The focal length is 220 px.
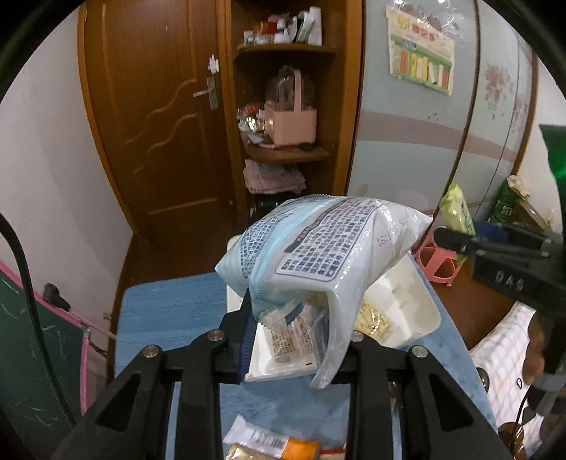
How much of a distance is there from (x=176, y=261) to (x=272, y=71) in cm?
128.0

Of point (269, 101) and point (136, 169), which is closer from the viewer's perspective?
point (269, 101)

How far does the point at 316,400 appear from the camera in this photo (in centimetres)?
26.0

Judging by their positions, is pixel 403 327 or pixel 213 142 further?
pixel 213 142

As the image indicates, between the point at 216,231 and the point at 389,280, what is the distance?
129.5cm

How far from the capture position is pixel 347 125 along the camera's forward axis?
0.622 metres

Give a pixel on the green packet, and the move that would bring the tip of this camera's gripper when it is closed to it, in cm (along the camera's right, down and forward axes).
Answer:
(456, 209), offset (14.2, -6.0, 0.2)

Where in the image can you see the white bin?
(421, 287)

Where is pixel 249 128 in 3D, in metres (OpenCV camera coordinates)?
(-0.155, -0.546, 0.965)

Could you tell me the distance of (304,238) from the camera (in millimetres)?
94

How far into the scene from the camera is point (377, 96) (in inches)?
22.77

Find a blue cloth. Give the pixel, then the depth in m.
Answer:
(170,311), 0.364 m

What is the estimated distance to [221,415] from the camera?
240mm

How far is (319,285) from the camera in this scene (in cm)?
7.4

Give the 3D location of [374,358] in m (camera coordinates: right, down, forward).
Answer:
(0.033, 0.042, 0.064)

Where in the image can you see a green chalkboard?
[21, 336]

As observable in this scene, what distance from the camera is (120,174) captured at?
108.7cm

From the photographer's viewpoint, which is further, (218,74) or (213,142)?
(213,142)

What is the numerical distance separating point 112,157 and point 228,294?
1.348 metres

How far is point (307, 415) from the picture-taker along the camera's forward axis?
243 millimetres

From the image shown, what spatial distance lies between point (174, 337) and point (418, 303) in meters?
0.432
